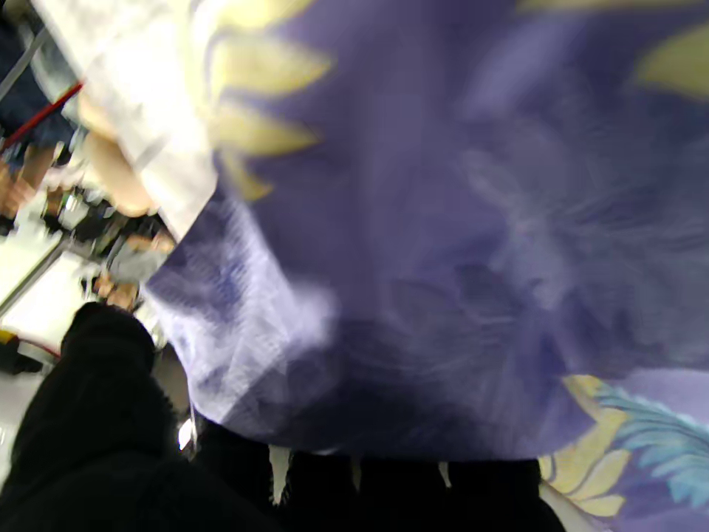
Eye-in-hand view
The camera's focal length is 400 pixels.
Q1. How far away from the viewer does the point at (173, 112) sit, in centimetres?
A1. Roughly 18.1 centimetres from the viewpoint.

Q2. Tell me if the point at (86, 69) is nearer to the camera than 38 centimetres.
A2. yep

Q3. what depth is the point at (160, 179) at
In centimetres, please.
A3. Around 30.9 centimetres.

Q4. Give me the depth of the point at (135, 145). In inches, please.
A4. That's 10.6 inches.

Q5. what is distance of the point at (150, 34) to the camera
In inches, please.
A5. I'd say 5.3 inches.

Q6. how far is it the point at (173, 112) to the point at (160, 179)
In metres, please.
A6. It comes to 0.146 metres.

